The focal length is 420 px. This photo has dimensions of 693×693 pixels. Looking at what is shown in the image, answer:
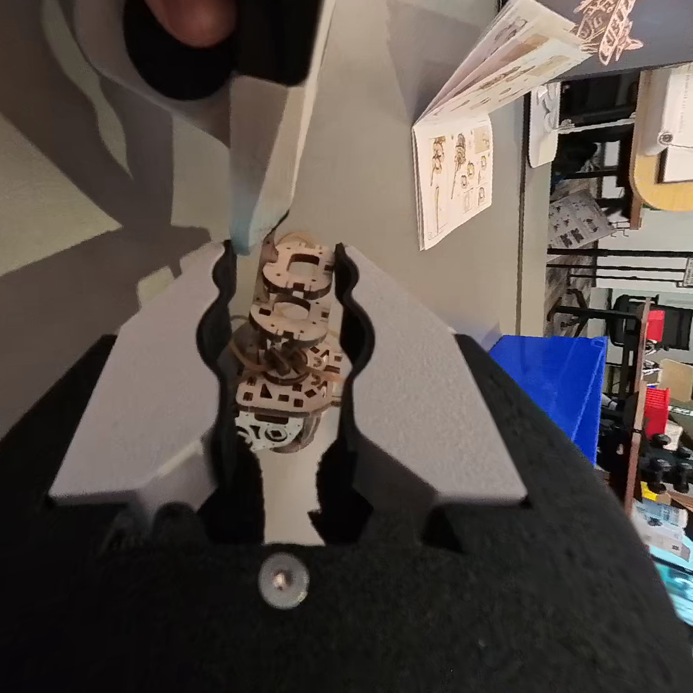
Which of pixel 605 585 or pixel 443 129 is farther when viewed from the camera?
pixel 443 129

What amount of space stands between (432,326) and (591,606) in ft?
0.180

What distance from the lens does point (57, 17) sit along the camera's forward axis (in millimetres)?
99

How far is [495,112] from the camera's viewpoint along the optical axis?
16.39 inches

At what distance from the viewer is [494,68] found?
0.241 meters

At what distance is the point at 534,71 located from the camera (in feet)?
0.968

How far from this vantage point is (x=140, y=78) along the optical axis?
0.086 m

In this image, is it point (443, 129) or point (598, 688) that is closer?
point (598, 688)

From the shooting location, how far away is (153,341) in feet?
0.285

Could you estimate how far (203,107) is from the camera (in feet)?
0.300

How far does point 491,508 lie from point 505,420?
0.69 inches

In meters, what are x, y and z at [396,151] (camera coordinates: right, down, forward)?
(0.031, -0.134, 0.271)

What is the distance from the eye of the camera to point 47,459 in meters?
0.064

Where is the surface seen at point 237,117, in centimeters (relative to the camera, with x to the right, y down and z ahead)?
(-2.5, -5.2, 8.4)

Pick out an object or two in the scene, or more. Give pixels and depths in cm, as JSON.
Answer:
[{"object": "blue bin", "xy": [548, 386], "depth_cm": 41.6}, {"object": "open instruction booklet", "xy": [456, 170], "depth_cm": 34.8}, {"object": "dark box", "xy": [656, 8], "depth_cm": 37.5}]

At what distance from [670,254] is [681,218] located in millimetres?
3437

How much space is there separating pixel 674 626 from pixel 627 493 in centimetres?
286.0
